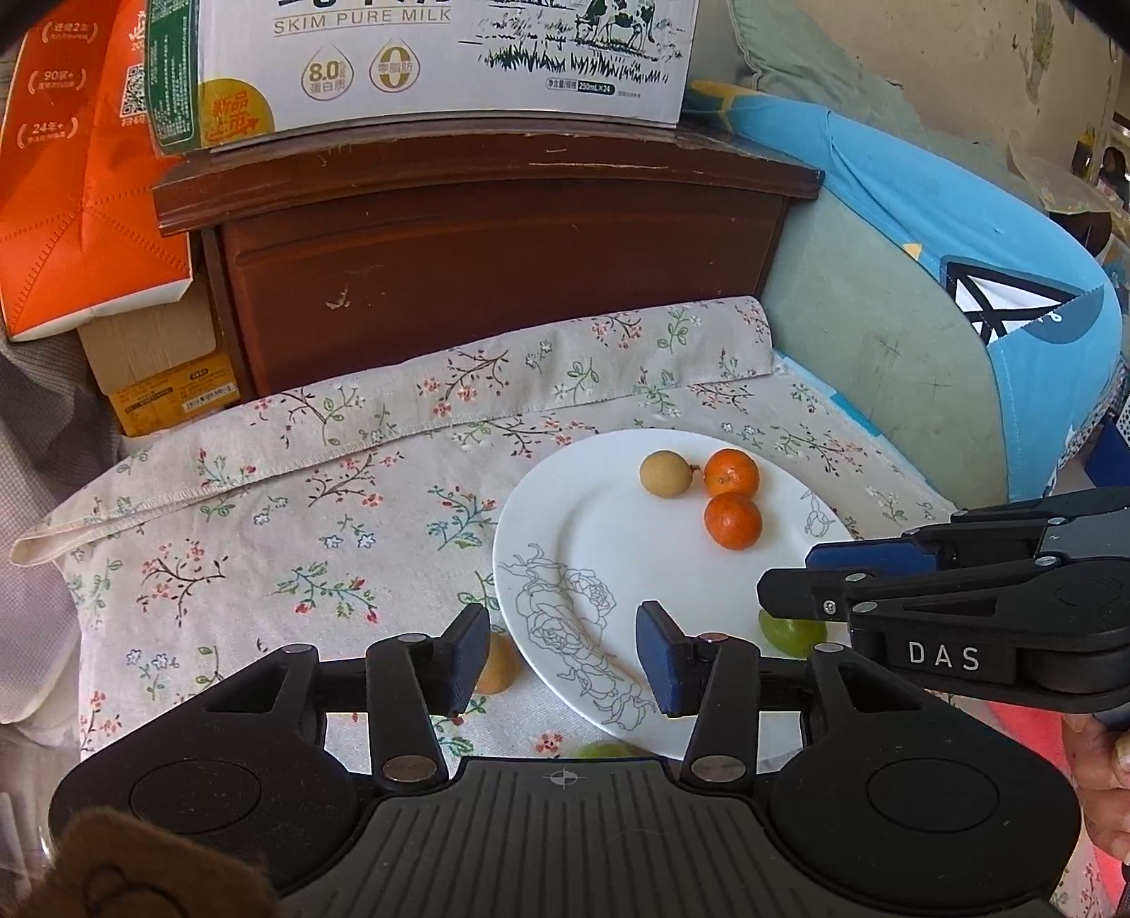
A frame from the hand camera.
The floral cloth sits 0.256 m from the camera.
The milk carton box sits 0.238 m from the camera.
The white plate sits 0.263 m from the camera.
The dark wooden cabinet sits 0.316 m from the camera.
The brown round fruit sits 0.286 m from the camera.
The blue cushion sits 0.294 m from the camera.
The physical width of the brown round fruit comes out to 0.029 m.
